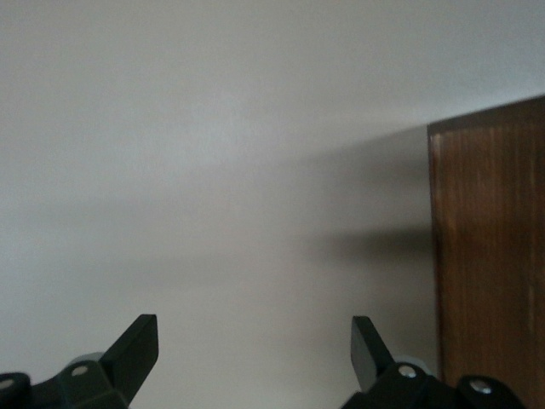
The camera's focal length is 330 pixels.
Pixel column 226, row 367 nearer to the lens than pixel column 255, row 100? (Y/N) N
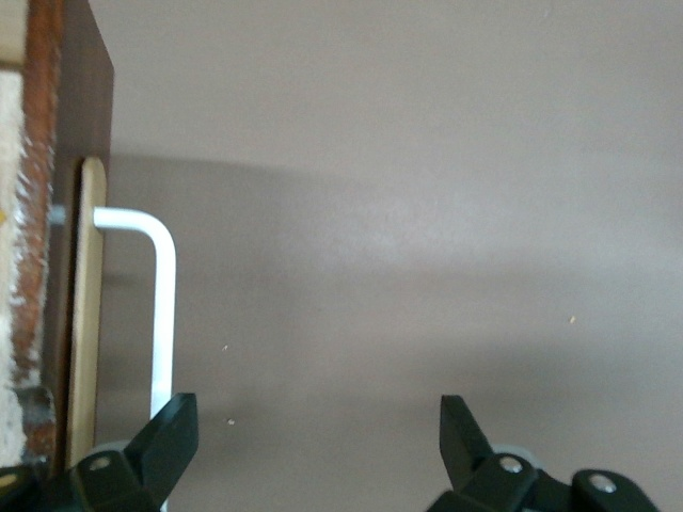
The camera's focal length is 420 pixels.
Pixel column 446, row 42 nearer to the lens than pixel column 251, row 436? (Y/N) N
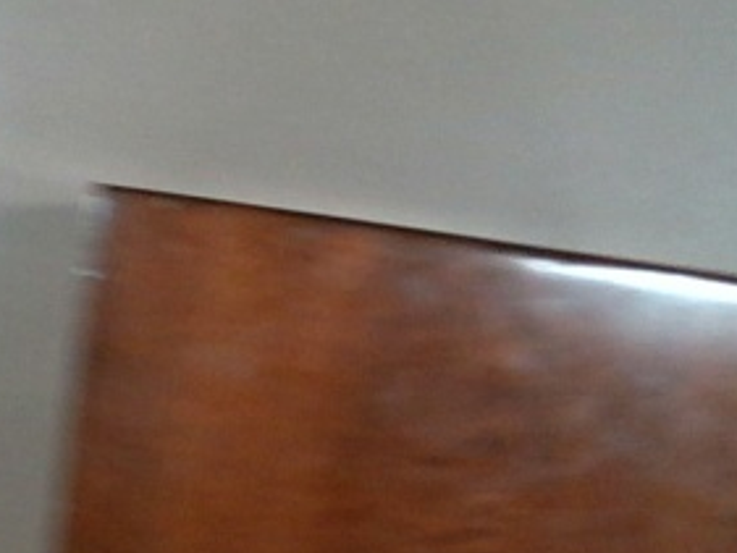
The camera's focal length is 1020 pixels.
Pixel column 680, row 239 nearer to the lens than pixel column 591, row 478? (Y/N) N
